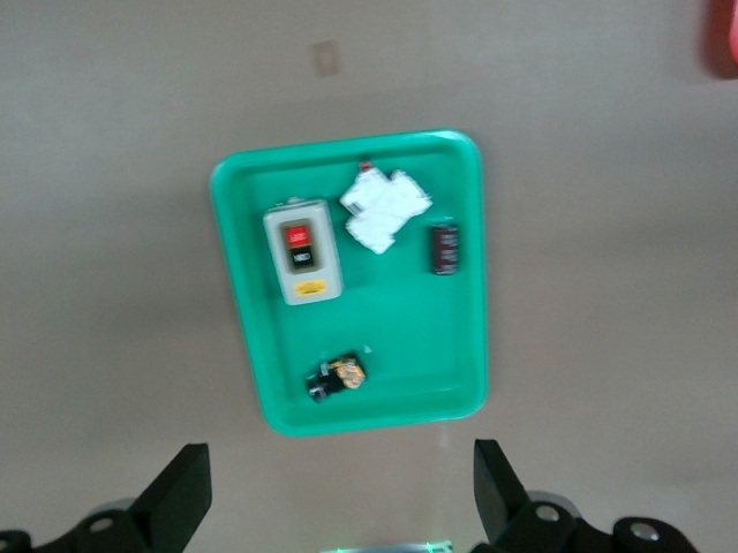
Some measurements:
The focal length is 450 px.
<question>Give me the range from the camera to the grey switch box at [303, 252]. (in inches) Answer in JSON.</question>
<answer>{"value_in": 17.1}</answer>
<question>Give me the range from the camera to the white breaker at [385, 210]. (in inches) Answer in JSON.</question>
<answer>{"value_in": 17.4}</answer>
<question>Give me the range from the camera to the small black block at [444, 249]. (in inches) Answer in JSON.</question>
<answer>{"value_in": 18.3}</answer>
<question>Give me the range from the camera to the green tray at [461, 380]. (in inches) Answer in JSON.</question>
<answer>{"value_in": 21.4}</answer>
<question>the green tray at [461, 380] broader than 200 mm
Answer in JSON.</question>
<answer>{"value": true}</answer>
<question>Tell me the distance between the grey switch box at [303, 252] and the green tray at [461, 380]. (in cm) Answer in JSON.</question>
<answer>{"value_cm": 25.5}</answer>
